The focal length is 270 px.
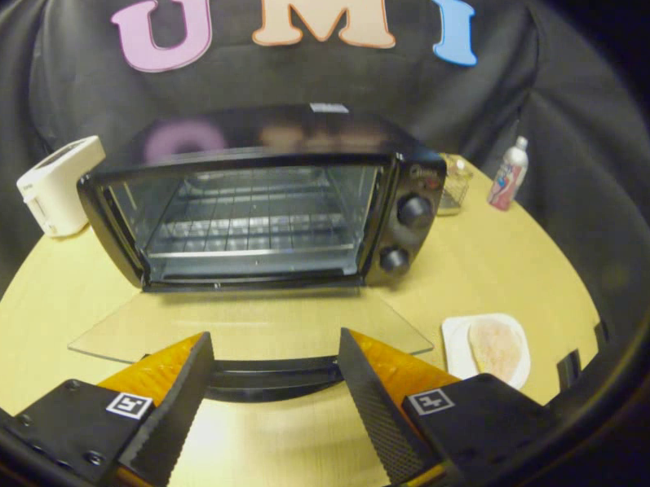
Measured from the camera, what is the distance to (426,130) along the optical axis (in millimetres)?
677

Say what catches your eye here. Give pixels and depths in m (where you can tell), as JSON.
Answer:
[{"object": "bottle", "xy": [508, 173]}, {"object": "worktop", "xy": [488, 265], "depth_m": 0.384}, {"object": "white plate", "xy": [455, 338], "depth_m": 0.269}, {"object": "food", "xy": [496, 346]}, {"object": "small clear container", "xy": [455, 185]}, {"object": "wire rack", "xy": [250, 229]}]

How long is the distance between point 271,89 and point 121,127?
438mm

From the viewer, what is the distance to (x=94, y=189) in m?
0.163

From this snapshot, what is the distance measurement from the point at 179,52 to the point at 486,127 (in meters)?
0.920

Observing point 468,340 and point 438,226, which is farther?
point 438,226

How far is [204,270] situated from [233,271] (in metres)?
0.034

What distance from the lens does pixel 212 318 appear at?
27.4cm

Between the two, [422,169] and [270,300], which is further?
[270,300]

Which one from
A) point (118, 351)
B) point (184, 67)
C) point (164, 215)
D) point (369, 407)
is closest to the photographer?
point (369, 407)

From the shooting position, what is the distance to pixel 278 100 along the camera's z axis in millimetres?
560

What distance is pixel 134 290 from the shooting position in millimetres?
283

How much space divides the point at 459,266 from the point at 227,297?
33.6 centimetres

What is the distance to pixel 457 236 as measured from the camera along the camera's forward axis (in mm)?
434

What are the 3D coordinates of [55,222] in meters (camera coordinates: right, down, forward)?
(-0.493, -0.040, 0.302)

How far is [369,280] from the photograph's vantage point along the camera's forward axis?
312mm

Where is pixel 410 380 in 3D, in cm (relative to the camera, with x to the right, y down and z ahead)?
(3.7, 6.3, 9.1)

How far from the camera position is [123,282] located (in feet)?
0.951
